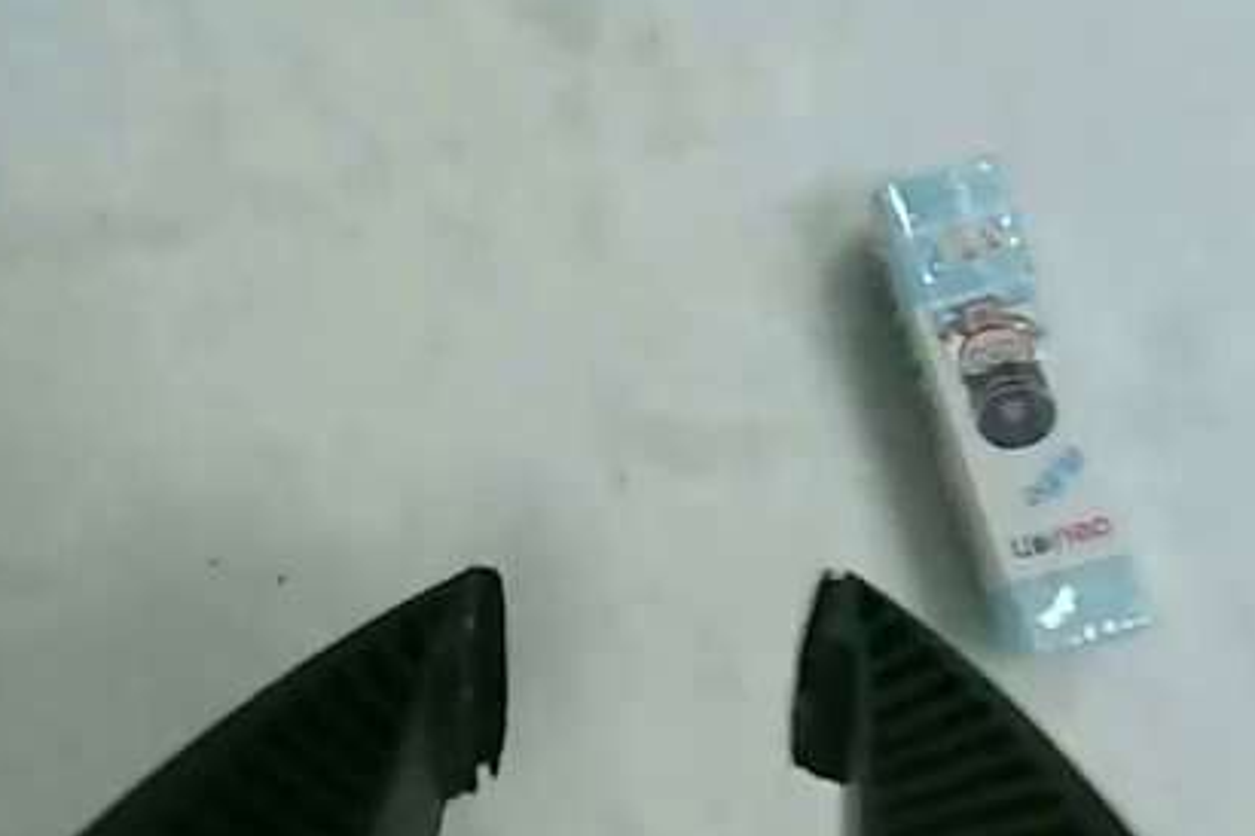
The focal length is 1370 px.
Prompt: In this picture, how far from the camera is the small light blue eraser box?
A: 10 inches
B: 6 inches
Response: B: 6 inches

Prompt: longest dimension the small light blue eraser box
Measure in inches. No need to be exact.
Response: 2 inches

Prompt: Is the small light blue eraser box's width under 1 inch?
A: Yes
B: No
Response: A: Yes

